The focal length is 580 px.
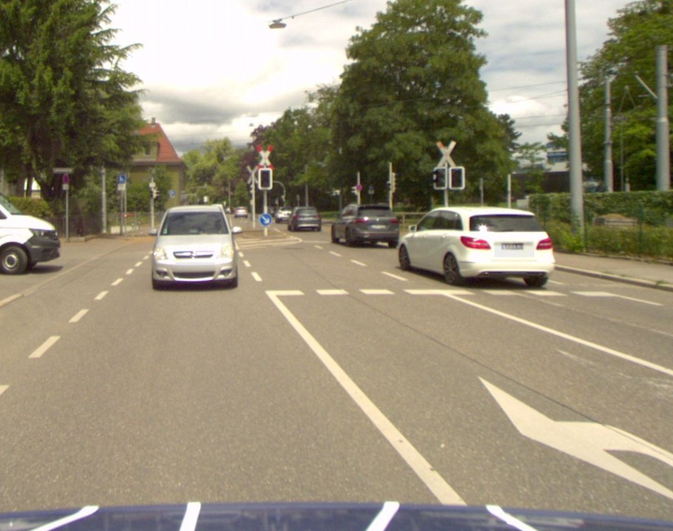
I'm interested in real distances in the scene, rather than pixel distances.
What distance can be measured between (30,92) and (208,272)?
14748 mm

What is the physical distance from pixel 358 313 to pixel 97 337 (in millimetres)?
3990

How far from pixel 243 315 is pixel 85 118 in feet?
64.8

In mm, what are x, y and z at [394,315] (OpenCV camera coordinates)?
(718, 721, 9419)

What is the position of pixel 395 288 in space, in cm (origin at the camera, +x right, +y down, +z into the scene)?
(99, 42, 1252)

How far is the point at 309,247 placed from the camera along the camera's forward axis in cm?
2260

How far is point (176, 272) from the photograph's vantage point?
10.3m

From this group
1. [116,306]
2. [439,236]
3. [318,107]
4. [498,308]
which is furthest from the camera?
[318,107]

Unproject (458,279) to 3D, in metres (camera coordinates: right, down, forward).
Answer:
(2.05, 0.22, 11.90)

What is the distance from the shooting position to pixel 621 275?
1505 cm

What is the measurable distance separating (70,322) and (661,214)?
22883mm

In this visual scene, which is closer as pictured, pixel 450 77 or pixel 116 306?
pixel 116 306

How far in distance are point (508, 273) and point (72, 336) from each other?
7.47 m

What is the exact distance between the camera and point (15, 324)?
786cm

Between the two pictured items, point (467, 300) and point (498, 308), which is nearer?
point (498, 308)

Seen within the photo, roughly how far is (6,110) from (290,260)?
46.5 ft

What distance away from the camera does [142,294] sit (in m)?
10.9

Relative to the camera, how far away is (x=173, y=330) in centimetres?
776

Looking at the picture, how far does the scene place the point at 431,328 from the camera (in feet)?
28.2

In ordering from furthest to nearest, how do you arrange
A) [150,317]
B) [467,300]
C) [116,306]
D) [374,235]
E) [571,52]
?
[374,235]
[571,52]
[467,300]
[116,306]
[150,317]

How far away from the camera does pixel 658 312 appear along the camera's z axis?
35.7 ft

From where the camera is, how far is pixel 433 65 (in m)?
44.7

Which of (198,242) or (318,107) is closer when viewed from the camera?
(198,242)
